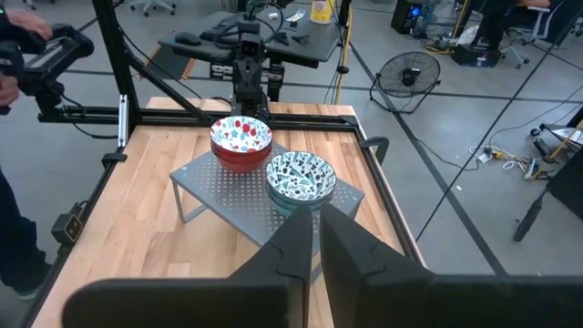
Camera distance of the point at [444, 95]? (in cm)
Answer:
326.5 cm
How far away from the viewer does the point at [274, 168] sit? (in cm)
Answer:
50.2 cm
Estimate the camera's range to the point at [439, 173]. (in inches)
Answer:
87.6 in
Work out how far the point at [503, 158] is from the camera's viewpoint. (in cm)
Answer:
245.5 cm
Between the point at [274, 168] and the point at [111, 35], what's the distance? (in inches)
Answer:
23.0 in
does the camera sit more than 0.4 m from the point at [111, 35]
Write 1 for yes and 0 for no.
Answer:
1
